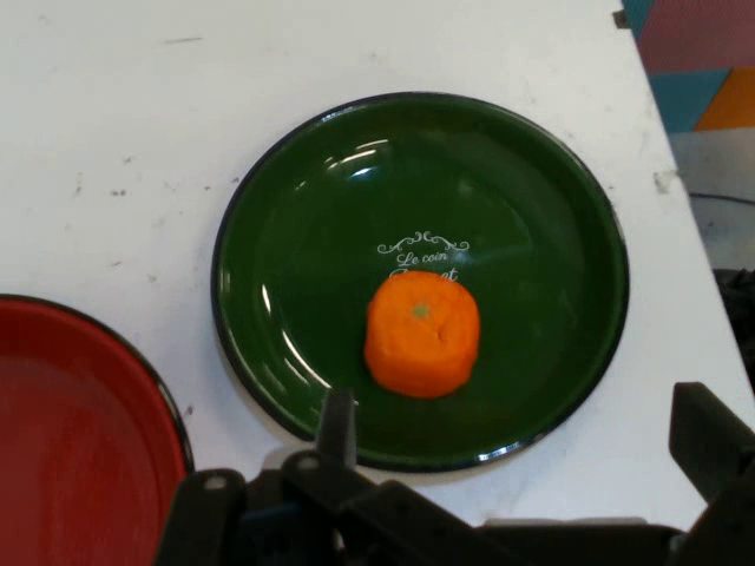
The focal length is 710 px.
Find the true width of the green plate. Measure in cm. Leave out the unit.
22.4
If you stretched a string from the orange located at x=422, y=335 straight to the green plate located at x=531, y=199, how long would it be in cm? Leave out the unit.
12.8
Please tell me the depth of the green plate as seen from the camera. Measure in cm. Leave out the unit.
43.0
